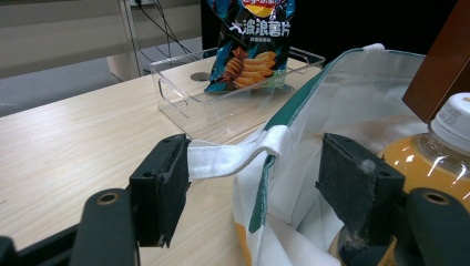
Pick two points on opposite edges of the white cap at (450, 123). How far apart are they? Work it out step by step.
Actual span ≈ 2.3 cm
Edges: (450, 96), (450, 144)
Apparent span = 144 − 96 = 48 px
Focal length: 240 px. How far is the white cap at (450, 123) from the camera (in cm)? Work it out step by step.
Distance = focal length × actual span ÷ apparent span = 240 × 2.3 ÷ 48 = 11.5 cm
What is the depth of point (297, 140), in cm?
17.0
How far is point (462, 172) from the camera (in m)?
0.112
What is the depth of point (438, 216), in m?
0.052
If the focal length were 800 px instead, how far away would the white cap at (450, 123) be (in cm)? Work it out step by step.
Distance = focal length × actual span ÷ apparent span = 800 × 2.3 ÷ 48 = 38.3 cm
